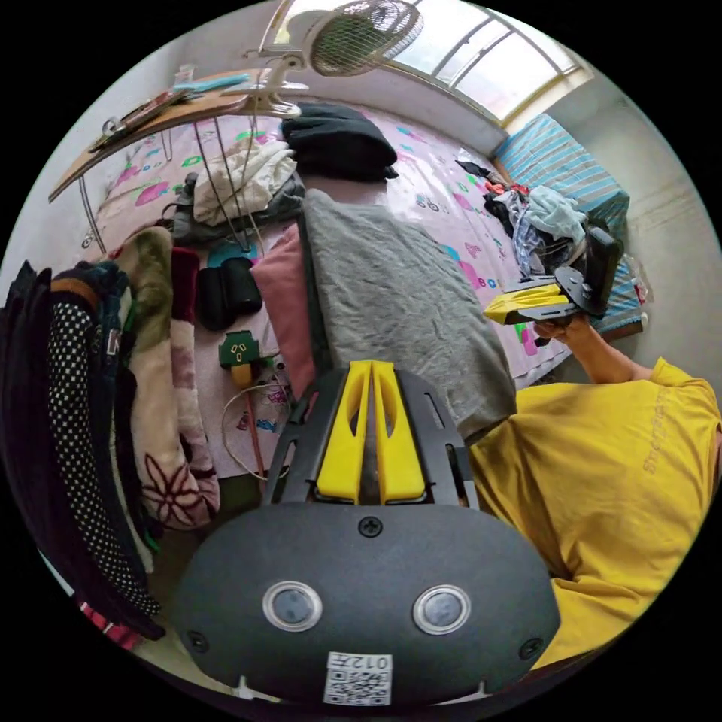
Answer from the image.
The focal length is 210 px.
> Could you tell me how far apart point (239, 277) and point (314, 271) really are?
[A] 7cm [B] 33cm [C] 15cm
B
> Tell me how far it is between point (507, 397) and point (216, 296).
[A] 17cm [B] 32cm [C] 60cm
C
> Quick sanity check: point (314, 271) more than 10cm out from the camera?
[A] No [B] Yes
B
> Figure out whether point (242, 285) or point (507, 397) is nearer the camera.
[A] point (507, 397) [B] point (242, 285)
A
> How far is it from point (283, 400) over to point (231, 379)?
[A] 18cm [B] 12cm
B
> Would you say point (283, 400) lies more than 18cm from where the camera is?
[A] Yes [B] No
A
